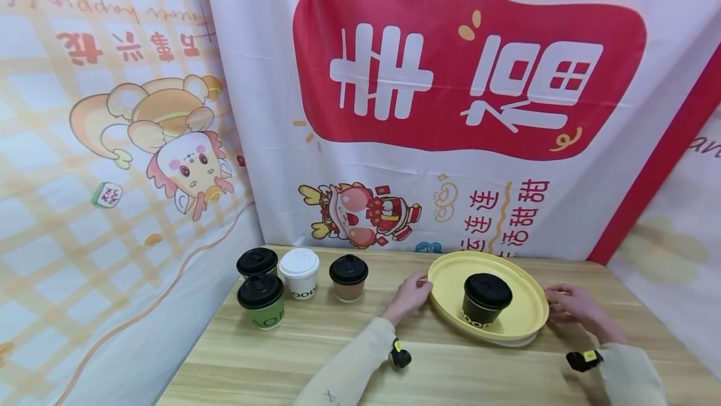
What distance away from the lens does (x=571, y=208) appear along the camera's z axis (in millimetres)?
682

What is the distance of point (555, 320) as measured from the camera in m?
0.59

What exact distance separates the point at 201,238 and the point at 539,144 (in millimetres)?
791

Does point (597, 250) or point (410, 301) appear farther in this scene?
point (597, 250)

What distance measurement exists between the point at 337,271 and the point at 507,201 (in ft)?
1.54

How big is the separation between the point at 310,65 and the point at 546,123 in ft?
1.69

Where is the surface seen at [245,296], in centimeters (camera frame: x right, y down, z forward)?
(-23.7, 20.4, 53.1)

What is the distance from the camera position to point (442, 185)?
0.71 meters

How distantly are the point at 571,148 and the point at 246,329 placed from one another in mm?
833

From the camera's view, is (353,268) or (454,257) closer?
(353,268)

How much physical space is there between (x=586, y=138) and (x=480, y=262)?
389 mm

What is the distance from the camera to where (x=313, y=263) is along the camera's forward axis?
2.040ft

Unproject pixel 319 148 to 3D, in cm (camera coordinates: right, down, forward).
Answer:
(-11.5, -14.8, 66.5)

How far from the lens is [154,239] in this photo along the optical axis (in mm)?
486

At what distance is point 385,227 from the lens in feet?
2.59

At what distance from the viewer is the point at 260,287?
55.0cm

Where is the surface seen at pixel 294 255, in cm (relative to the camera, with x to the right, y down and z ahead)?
(-16.6, 13.5, 62.7)

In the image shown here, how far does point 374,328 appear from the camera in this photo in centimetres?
50.0

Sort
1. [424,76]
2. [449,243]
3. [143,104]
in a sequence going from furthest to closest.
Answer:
1. [449,243]
2. [424,76]
3. [143,104]

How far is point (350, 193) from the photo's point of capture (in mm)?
723

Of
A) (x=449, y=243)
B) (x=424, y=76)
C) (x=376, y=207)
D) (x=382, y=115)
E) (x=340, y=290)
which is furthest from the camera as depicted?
(x=449, y=243)

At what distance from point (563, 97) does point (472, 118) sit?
17.4cm

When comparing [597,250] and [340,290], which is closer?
[340,290]
